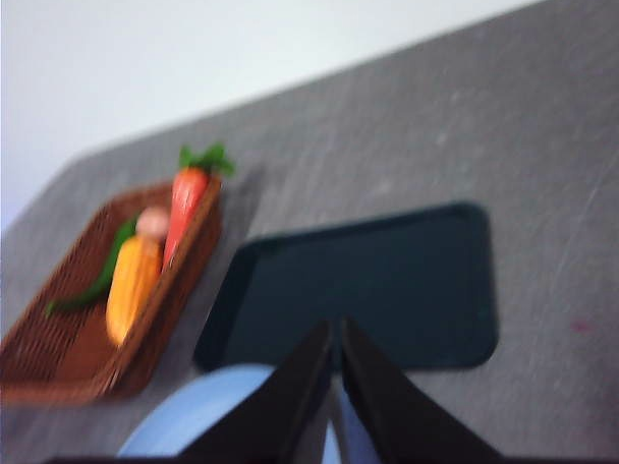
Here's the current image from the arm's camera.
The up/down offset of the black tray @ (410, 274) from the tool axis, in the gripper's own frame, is 110 mm down.
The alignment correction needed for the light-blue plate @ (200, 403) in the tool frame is 111 mm to the left and 205 mm down.
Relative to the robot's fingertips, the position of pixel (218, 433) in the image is lower.
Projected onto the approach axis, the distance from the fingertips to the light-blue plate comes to 195 mm.
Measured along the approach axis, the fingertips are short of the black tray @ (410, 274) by 242 mm.
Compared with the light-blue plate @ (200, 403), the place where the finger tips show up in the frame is higher.
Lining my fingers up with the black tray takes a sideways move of 65 mm to the right.
